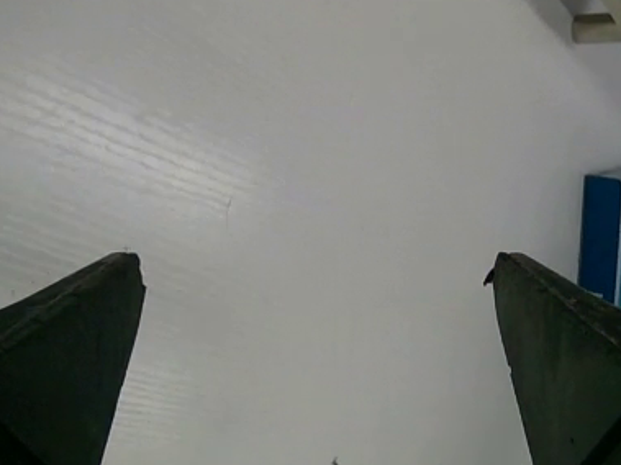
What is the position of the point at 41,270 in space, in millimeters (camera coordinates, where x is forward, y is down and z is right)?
(253, 15, -103)

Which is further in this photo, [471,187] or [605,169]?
[605,169]

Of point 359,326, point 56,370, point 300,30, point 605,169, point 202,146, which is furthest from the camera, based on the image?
point 605,169

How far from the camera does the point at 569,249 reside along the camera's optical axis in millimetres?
561

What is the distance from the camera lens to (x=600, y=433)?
0.297ft

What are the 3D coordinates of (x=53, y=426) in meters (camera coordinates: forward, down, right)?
(0.109, 0.032, -0.042)

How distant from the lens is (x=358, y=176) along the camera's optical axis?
36.3 centimetres

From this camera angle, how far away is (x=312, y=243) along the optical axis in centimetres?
34.8

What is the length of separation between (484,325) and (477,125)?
15.2 centimetres

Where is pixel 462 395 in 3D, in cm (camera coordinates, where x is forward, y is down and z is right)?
(47.7, 12.0, 11.3)

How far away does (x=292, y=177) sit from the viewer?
331 mm

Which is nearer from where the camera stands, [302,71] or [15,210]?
[15,210]

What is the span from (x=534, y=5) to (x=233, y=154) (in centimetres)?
28.9

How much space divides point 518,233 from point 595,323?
0.417 m

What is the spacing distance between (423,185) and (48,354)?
323mm

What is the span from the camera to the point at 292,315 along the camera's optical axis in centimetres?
34.7

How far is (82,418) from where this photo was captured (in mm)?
121

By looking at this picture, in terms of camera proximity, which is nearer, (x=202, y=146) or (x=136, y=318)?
(x=136, y=318)

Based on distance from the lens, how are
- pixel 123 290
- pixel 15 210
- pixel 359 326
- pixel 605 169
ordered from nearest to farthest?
pixel 123 290
pixel 15 210
pixel 359 326
pixel 605 169

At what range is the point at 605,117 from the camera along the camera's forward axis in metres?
0.570

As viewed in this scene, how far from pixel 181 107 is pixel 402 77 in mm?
150

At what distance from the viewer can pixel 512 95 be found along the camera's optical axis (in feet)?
1.505

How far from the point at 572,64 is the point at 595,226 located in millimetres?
148
